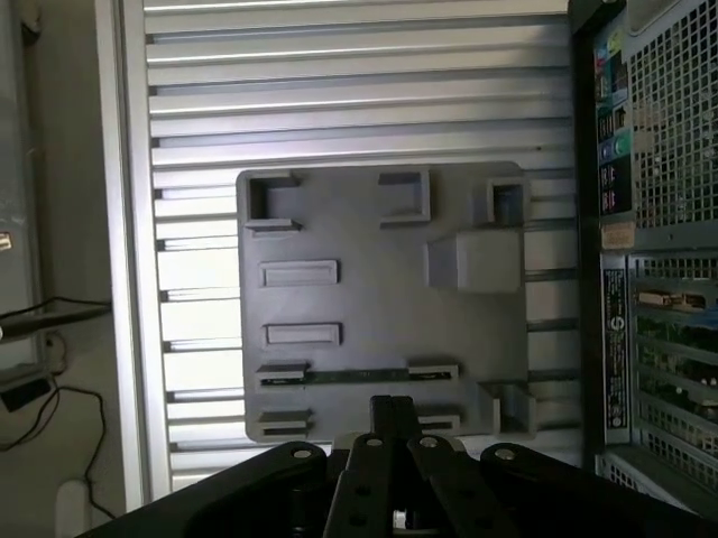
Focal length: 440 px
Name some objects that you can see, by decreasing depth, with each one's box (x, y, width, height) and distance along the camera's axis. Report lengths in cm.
- black cable: [0, 386, 116, 133], 121.8 cm
- gray plastic tray: [238, 164, 297, 278], 33.3 cm
- black computer case: [570, 0, 148, 518], 26.7 cm

